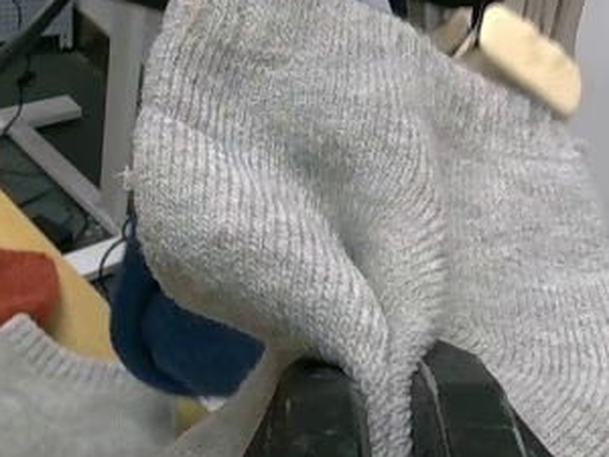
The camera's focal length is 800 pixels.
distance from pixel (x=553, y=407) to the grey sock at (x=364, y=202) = 1.4 inches.
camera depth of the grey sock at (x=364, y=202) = 4.0 inches.
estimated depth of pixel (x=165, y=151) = 3.8 inches.
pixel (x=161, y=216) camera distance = 3.6 inches.
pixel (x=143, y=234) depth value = 3.7 inches.
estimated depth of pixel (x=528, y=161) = 5.0 inches.
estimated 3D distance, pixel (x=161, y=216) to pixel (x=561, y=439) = 2.3 inches.
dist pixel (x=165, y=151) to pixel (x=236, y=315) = 0.9 inches.
